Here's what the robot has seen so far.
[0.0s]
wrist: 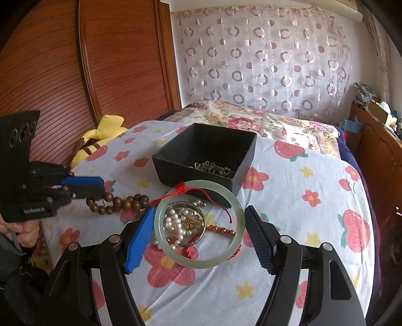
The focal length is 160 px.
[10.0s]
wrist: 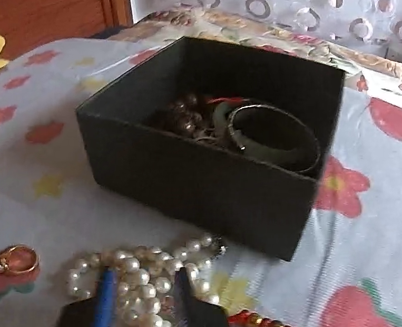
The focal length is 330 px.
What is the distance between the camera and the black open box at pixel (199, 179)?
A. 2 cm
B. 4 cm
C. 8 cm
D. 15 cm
D

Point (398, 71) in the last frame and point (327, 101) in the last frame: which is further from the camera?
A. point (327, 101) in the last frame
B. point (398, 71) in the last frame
B

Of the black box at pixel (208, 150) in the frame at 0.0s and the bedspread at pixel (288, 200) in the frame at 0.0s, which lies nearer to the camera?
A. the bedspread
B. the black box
A

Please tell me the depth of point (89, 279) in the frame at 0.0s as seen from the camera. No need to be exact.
5 cm.

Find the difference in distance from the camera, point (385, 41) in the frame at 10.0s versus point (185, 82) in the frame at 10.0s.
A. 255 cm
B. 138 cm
B

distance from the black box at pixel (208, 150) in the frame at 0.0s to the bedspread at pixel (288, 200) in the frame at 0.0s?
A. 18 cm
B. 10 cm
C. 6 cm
A

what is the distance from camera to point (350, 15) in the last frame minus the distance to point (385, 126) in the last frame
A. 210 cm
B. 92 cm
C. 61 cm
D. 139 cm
D

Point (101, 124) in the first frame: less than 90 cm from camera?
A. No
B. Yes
B

